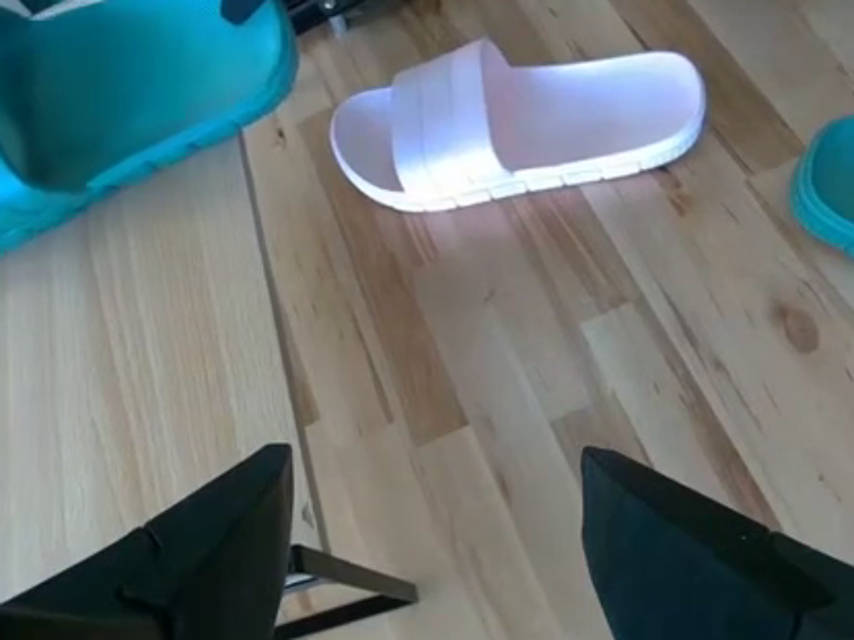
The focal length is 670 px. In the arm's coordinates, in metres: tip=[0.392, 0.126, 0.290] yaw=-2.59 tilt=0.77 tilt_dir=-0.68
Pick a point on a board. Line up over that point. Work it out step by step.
Board: pixel (95, 400)
Going straight down, the gripper lands at: (573, 580)
Gap right in the image ≈ -0.209 m
Gap up in the image ≈ 0.080 m
Image right, in the arm's axes = (cos(yaw), sin(yaw)) = (cos(-2.59), sin(-2.59)) = (-0.852, -0.524)
Image up, in the arm's axes = (-sin(yaw), cos(yaw)) = (0.524, -0.852)
Move = gap right × image right + gap up × image up = -0.209 × (-0.852, -0.524) + 0.080 × (0.524, -0.852) = (0.220, 0.041) m
Target = tip + move = (0.392, 0.126) + (0.220, 0.041) = (0.612, 0.167) m
Length of the move = √(0.220² + 0.041²) = 0.224 m
Lined up already (within 0.02 m)? 0.224 ≥ 0.02, so no
